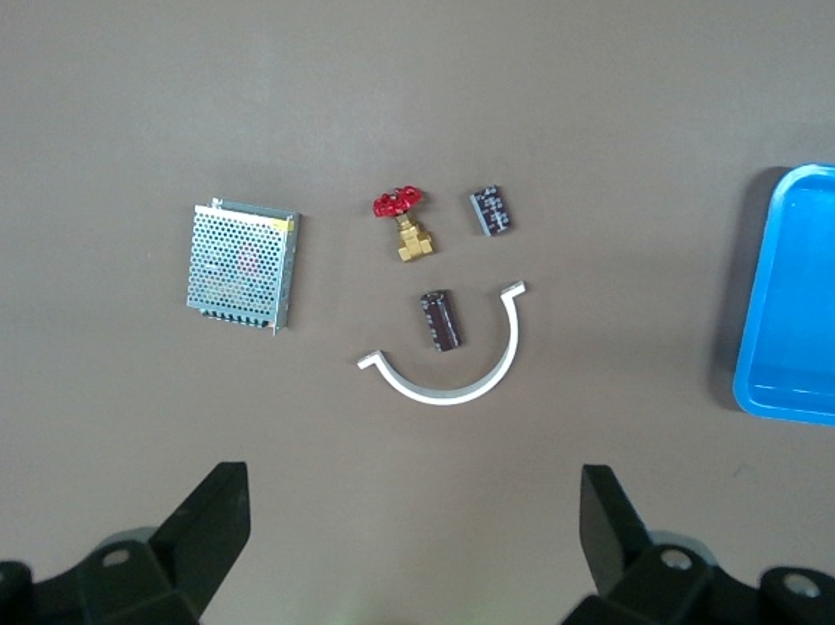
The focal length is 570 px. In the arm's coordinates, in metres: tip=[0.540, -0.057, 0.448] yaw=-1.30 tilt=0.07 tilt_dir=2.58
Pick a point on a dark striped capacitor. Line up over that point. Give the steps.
Dark striped capacitor: at (442, 321)
Going straight down, the gripper lands at: (461, 283)
Error right in the picture ~ -0.020 m
Error up in the picture ~ -0.038 m
Picture right, in the arm's axes = (cos(yaw), sin(yaw)) = (cos(-1.30), sin(-1.30)) = (0.267, -0.964)
Picture up, in the arm's axes = (-sin(yaw), cos(yaw)) = (0.964, 0.267)
Move = error right * picture right + error up * picture up = -0.020 * (0.267, -0.964) + (-0.038) * (0.964, 0.267) = (-0.042, 0.009) m
Goal = tip + move = (0.540, -0.057) + (-0.042, 0.009) = (0.498, -0.048) m
Length of the move = sqrt((-0.042)**2 + 0.009**2) = 0.043 m
Already lined up (within 0.02 m)? 0.043 >= 0.02, so no
